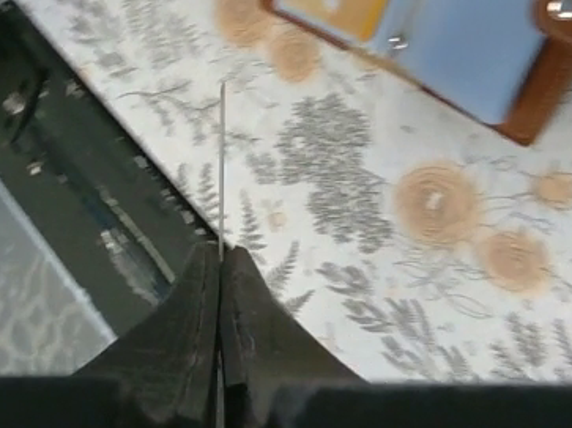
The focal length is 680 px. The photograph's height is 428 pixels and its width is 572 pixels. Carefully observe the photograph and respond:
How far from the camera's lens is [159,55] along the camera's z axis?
405 millimetres

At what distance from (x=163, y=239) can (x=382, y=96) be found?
0.586 ft

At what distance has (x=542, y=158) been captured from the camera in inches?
11.79

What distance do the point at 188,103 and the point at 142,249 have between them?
0.108 m

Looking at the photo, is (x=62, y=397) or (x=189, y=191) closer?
(x=62, y=397)

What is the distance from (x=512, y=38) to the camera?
0.876 ft

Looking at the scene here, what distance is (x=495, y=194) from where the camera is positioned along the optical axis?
0.314 metres

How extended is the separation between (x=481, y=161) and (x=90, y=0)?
0.270m

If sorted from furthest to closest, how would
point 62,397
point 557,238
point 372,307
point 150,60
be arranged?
point 150,60, point 372,307, point 557,238, point 62,397

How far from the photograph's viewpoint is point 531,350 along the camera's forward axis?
0.321m

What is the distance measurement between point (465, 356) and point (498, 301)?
34mm

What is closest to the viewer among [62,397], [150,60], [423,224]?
[62,397]

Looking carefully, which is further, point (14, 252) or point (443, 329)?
point (14, 252)

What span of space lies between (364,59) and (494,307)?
13.1 cm

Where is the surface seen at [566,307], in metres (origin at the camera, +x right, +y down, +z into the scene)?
(0.120, 0.040, 0.308)

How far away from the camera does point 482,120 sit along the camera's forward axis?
0.918 ft

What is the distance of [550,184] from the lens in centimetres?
30.1

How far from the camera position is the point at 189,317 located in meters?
0.097

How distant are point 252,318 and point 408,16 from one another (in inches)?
9.72

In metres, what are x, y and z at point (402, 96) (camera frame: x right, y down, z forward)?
(0.055, -0.056, 0.327)

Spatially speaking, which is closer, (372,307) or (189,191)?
(372,307)

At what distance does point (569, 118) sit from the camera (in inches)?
11.43

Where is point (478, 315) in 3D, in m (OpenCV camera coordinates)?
(0.089, 0.047, 0.331)
